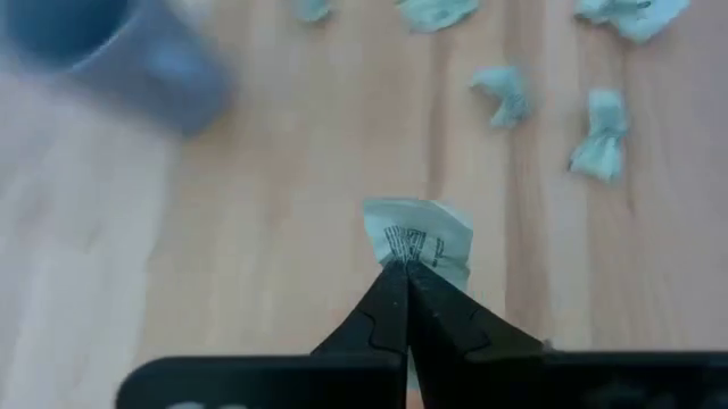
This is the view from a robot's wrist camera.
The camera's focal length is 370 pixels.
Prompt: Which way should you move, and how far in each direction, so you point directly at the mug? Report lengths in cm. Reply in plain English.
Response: For a straight-on approach to the mug, shift the end effector 13.2 centimeters to the left and 6.9 centimeters up.

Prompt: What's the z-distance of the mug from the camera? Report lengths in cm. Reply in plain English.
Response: The mug has a depth from the camera of 17.7 centimeters.

